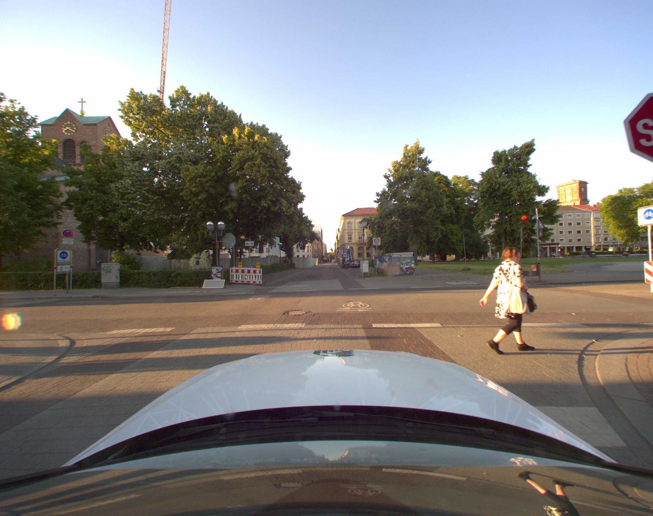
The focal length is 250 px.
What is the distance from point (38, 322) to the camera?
681 cm

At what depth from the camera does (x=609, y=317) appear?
5.57 metres

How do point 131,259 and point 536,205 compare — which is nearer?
point 536,205

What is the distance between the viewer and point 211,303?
27.7 ft

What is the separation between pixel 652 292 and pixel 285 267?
32.8 metres

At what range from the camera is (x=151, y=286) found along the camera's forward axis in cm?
1433

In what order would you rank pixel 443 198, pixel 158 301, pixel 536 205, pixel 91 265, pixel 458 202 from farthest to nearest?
pixel 91 265
pixel 458 202
pixel 443 198
pixel 536 205
pixel 158 301

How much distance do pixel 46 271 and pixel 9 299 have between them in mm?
7593

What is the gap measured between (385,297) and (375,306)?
1551 millimetres

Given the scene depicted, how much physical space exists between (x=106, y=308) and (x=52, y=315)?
1.23 m

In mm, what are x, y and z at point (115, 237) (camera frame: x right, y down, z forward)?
(-26692, -2521, 31667)

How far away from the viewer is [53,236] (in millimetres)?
43218

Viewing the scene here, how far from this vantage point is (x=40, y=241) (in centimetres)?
1832

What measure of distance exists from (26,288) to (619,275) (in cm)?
3319

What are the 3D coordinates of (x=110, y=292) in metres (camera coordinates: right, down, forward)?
(-10.81, 1.71, 12.55)

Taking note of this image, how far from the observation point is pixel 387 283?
1377 cm

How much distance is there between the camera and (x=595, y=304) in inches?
268

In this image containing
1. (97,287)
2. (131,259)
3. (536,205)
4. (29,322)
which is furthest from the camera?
(131,259)

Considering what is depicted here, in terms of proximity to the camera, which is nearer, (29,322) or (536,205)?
(29,322)

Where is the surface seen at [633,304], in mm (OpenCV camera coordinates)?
(8425, 1269, 6616)

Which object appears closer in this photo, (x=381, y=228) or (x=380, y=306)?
(x=380, y=306)

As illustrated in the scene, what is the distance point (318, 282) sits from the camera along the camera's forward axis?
1581 cm

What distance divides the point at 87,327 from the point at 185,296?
4944 mm
